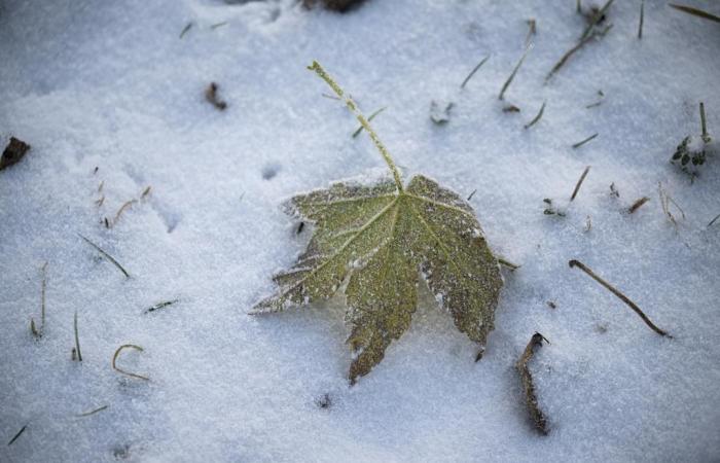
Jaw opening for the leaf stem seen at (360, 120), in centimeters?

about 0.3cm

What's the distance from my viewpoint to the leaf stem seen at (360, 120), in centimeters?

about 27.6cm

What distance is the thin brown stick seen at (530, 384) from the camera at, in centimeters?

about 26.5cm

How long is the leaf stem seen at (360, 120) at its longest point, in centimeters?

about 6.7cm

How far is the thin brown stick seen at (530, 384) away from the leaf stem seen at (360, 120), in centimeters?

about 13.2cm

